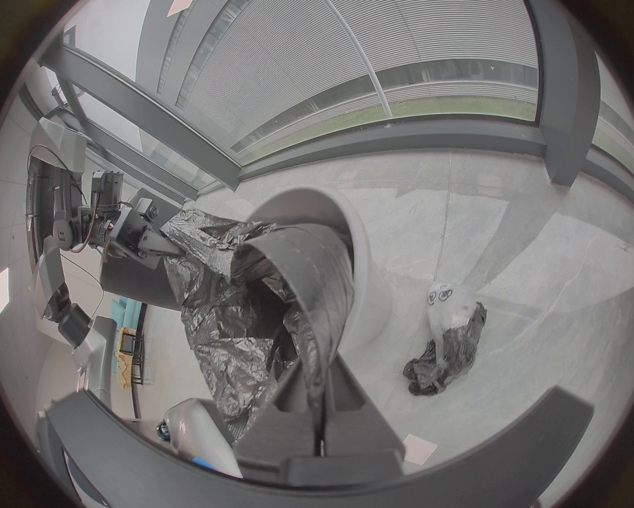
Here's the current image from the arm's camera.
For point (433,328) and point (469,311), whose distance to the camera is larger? Point (433,328).
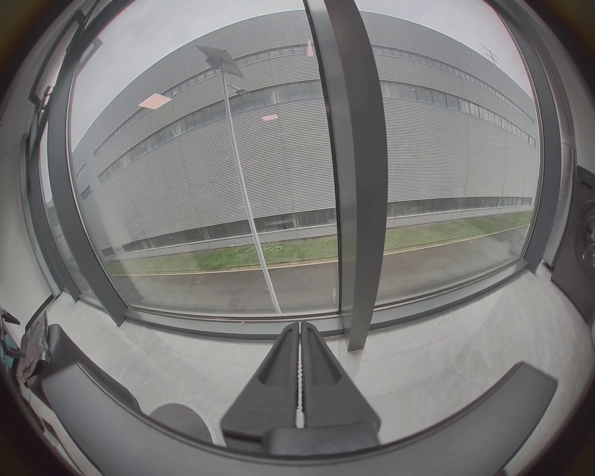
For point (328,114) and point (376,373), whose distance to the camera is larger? Point (376,373).
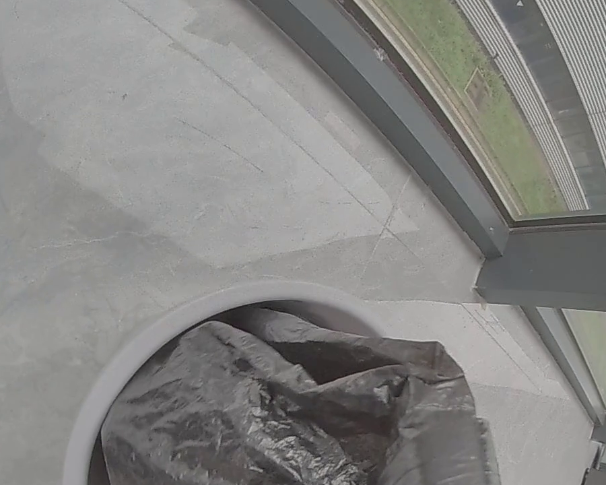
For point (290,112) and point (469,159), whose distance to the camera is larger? Point (469,159).
